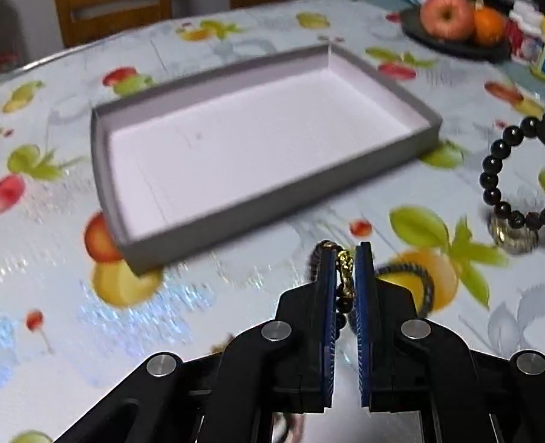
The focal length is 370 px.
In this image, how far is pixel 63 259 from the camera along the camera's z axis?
26.3 centimetres

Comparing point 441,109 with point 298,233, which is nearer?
point 298,233

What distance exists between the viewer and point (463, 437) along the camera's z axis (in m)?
0.047

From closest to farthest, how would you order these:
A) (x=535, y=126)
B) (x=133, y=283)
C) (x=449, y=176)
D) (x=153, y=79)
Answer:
(x=535, y=126) → (x=133, y=283) → (x=449, y=176) → (x=153, y=79)

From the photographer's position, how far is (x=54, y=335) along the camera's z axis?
0.222 metres

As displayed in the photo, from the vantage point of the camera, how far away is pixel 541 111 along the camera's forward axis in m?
0.387

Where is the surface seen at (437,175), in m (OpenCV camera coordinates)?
(0.149, -0.040, 0.312)

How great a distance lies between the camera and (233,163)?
0.327 m

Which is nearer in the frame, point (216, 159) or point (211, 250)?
point (211, 250)

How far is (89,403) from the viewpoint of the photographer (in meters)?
0.193

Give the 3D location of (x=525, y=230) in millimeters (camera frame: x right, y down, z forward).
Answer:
(196, 14, 245)

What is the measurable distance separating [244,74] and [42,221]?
0.262m

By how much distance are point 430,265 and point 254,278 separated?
125mm

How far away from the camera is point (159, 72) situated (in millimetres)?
455

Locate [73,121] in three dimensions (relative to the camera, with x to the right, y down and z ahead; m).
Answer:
(-0.242, -0.106, 0.388)

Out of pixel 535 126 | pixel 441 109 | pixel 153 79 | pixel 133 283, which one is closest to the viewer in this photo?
pixel 535 126

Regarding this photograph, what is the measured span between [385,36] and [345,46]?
8.9 cm

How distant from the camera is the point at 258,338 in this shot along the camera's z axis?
3.18 inches

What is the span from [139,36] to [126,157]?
0.329 m

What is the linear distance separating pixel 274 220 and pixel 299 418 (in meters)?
0.148

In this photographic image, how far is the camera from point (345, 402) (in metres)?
0.194

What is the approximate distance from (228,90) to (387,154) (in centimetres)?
19.8

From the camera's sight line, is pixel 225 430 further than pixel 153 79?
No
